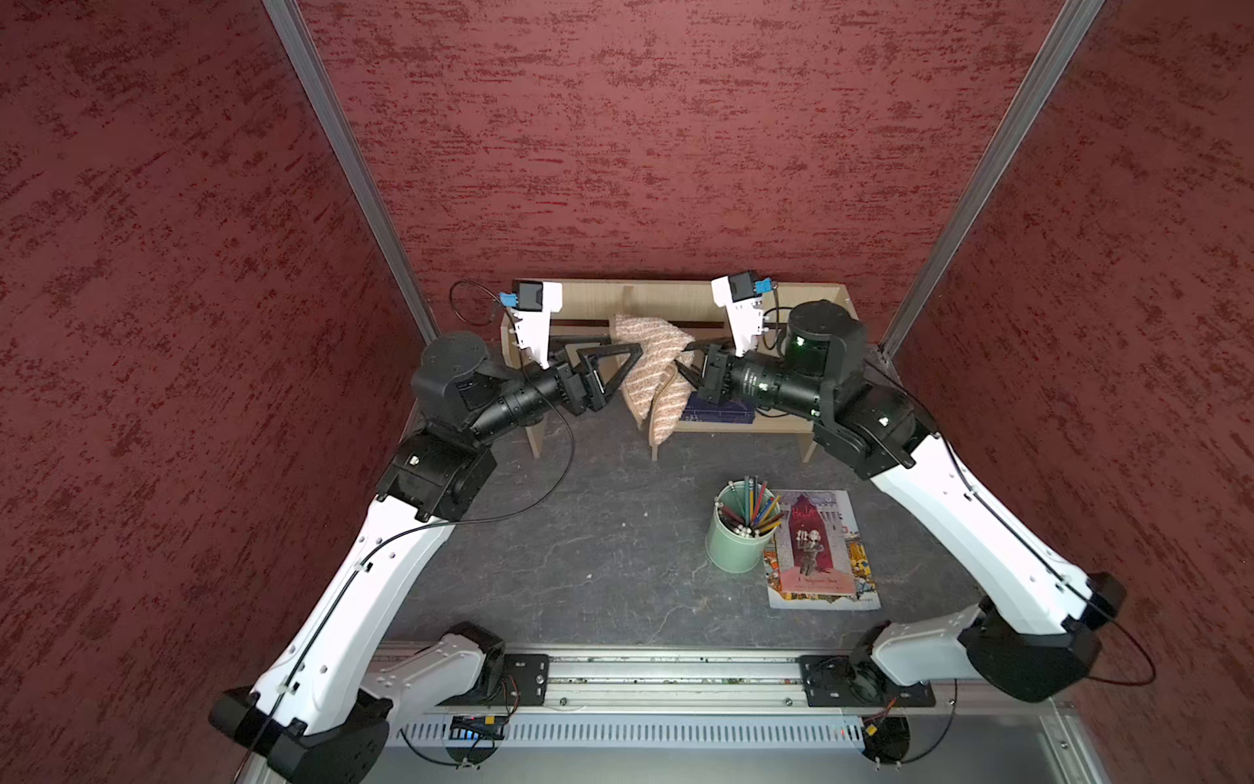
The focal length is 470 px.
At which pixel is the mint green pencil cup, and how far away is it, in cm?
(744, 515), 82.9 cm
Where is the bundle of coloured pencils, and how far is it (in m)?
(752, 515), 0.825 m
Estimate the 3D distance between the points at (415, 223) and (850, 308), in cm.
88.5
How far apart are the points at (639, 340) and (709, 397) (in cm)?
11.8
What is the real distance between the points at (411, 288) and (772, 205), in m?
0.828
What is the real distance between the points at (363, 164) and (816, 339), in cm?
91.2
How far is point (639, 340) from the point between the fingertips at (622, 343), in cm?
2.4
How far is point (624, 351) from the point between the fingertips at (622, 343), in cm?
4.9
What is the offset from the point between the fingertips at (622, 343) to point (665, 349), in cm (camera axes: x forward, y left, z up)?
-0.8, -5.0, -0.7
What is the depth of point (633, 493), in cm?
96.7
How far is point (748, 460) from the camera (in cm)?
102.5
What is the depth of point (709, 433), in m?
1.057
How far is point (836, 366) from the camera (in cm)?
44.0
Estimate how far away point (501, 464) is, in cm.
100.8
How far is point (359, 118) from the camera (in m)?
0.843
